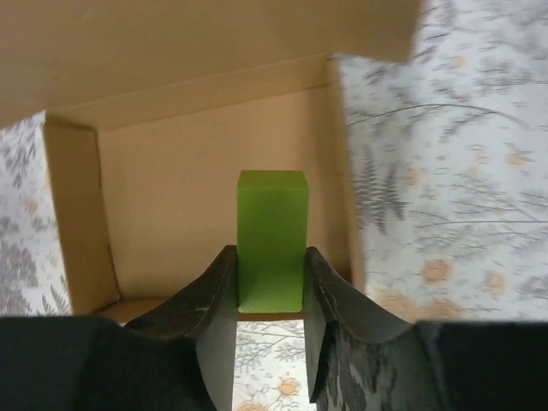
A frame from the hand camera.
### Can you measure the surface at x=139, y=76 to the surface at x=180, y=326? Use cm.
That's roughly 23.7cm.

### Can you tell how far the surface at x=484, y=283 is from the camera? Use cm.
The camera is 29.7cm from the surface at x=484, y=283.

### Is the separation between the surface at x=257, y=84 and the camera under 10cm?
No

